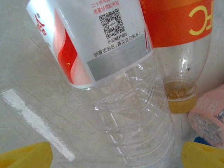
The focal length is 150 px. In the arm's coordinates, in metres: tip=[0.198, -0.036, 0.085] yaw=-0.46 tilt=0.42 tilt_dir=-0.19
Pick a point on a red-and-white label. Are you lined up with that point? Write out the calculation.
Red-and-white label: at (110, 72)
Spot straight below the gripper: (88, 106)
Error right in the image ≈ -0.002 m
Error up in the image ≈ 0.046 m
Image right, in the arm's axes = (cos(yaw), sin(yaw)) = (cos(-0.46), sin(-0.46)) = (0.896, -0.444)
Image up, in the arm's axes = (-sin(yaw), cos(yaw)) = (0.444, 0.896)
Move = error right × image right + error up × image up = -0.002 × (0.896, -0.444) + 0.046 × (0.444, 0.896) = (0.019, 0.042) m
Goal = tip + move = (0.198, -0.036) + (0.019, 0.042) = (0.217, 0.006) m
Distance to move = √(0.019² + 0.042²) = 0.046 m
Lined up (within 0.02 m)? 0.046 ≥ 0.02, so no
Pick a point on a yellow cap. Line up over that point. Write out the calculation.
Yellow cap: at (183, 105)
Spot straight below the gripper: (88, 106)
Error right in the image ≈ 0.078 m
Error up in the image ≈ 0.004 m
Image right, in the arm's axes = (cos(yaw), sin(yaw)) = (cos(-0.46), sin(-0.46)) = (0.896, -0.444)
Image up, in the arm's axes = (-sin(yaw), cos(yaw)) = (0.444, 0.896)
Move = error right × image right + error up × image up = 0.078 × (0.896, -0.444) + 0.004 × (0.444, 0.896) = (0.072, -0.031) m
Goal = tip + move = (0.198, -0.036) + (0.072, -0.031) = (0.270, -0.067) m
Distance to move = √(0.072² + (-0.031)²) = 0.078 m
Lined up before the move (within 0.02 m)? 0.078 ≥ 0.02, so no
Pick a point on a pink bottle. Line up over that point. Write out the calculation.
Pink bottle: at (221, 119)
Spot straight below the gripper: (88, 106)
Error right in the image ≈ 0.127 m
Error up in the image ≈ -0.017 m
Image right, in the arm's axes = (cos(yaw), sin(yaw)) = (cos(-0.46), sin(-0.46)) = (0.896, -0.444)
Image up, in the arm's axes = (-sin(yaw), cos(yaw)) = (0.444, 0.896)
Move = error right × image right + error up × image up = 0.127 × (0.896, -0.444) + (-0.017) × (0.444, 0.896) = (0.106, -0.072) m
Goal = tip + move = (0.198, -0.036) + (0.106, -0.072) = (0.304, -0.108) m
Distance to move = √(0.106² + (-0.072)²) = 0.128 m
Lined up before the move (within 0.02 m)? 0.128 ≥ 0.02, so no
